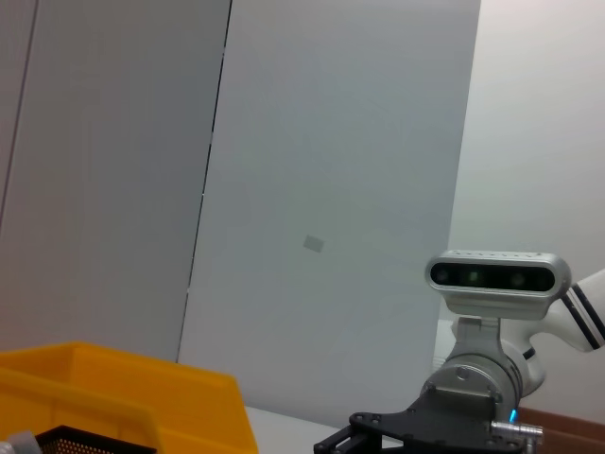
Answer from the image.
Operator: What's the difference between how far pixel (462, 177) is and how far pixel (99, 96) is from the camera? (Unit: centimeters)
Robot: Approximately 201.6 centimetres
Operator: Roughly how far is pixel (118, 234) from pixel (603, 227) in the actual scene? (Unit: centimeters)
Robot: Approximately 238.5 centimetres
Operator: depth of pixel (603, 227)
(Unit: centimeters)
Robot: Approximately 254.6 centimetres
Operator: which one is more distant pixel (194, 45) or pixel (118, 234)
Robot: Pixel (194, 45)
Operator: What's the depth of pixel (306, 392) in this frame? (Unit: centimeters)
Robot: Approximately 90.5 centimetres
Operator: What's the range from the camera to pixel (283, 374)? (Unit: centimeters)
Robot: Approximately 91.5 centimetres
